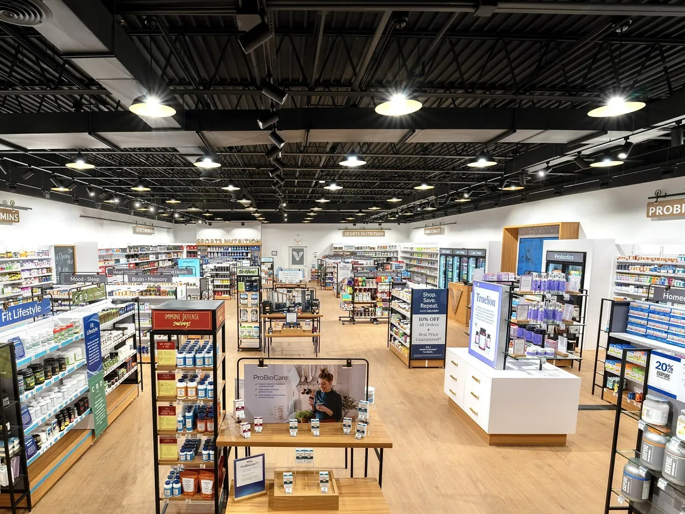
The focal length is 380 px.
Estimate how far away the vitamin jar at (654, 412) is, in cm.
339.6
